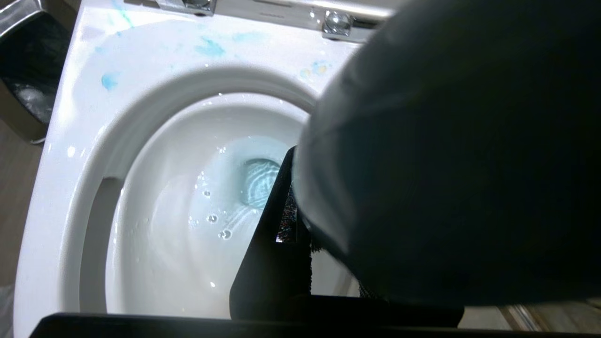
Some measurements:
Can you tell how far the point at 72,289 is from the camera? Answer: Depth: 29.0 centimeters.
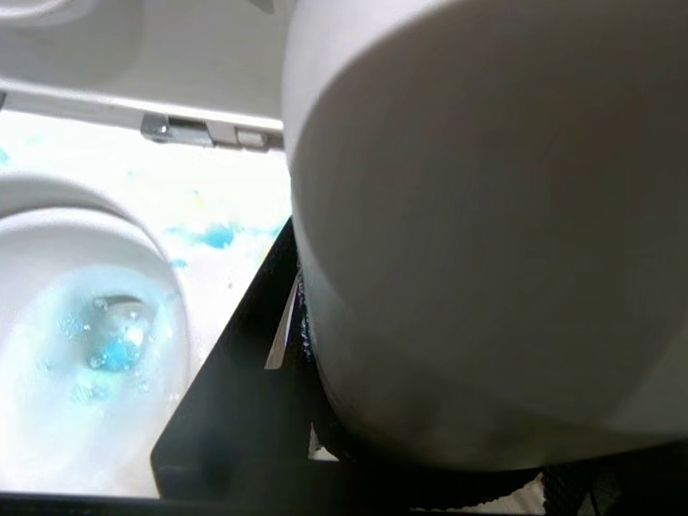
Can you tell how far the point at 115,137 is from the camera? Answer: Depth: 41.4 centimeters.
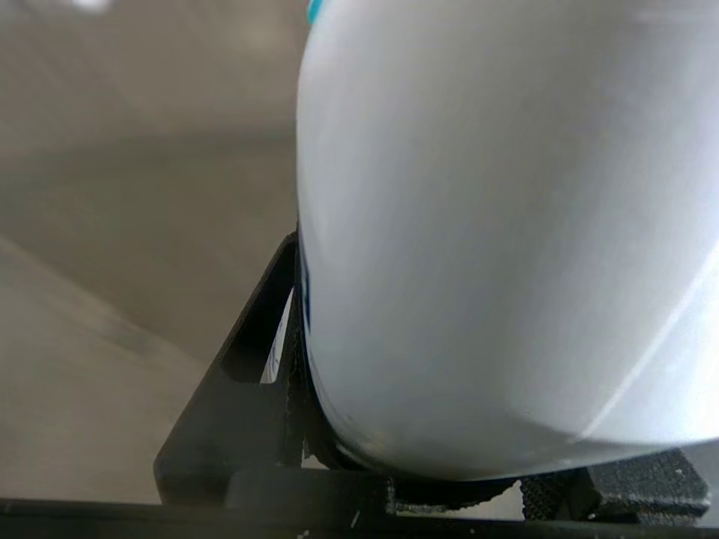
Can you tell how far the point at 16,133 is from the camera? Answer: Depth: 61.0 centimeters.
